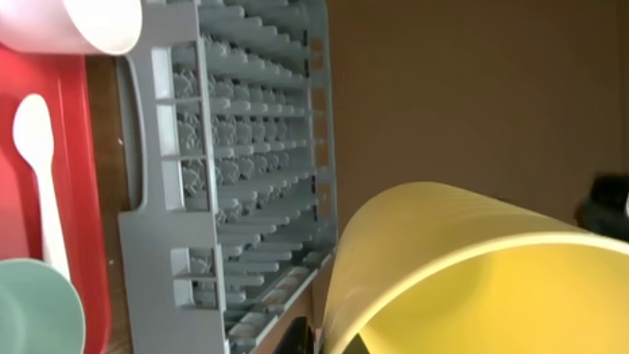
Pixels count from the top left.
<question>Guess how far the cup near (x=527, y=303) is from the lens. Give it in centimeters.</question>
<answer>I'd estimate 12.6 cm.</answer>
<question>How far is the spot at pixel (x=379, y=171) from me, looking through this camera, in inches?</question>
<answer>The spot at pixel (x=379, y=171) sits about 37.4 in away.</answer>
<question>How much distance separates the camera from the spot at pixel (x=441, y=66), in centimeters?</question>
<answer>Estimated at 91.7 cm.</answer>
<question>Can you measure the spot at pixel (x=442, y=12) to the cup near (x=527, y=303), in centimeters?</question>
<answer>About 89.9 cm.</answer>
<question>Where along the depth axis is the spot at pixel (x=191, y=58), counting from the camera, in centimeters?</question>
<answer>Depth: 39.5 cm.</answer>
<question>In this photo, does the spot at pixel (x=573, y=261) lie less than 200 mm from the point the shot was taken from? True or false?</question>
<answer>True.</answer>
